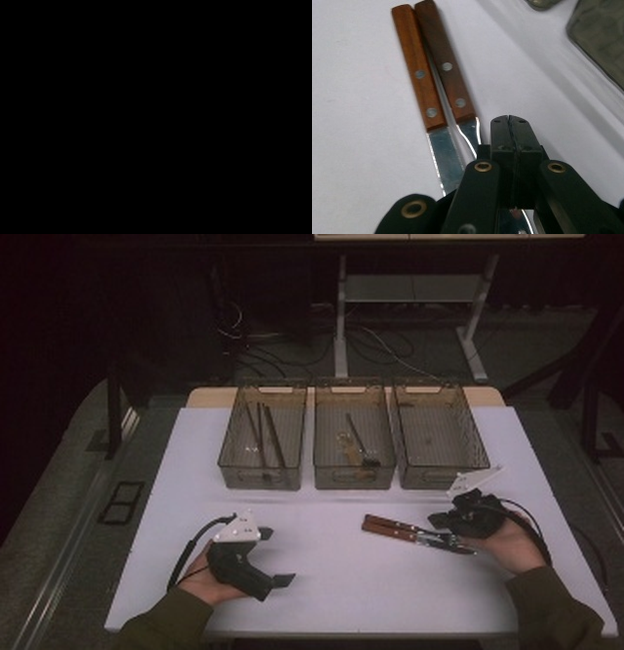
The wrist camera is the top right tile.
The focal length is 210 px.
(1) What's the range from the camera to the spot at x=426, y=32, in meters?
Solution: 0.14
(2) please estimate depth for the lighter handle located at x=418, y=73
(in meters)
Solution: 0.13
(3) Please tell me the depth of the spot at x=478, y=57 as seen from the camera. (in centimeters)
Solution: 15
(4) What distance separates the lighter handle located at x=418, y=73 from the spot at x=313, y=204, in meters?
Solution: 0.09
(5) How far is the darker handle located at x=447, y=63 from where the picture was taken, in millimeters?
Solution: 135
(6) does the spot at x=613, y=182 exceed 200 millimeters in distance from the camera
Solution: no
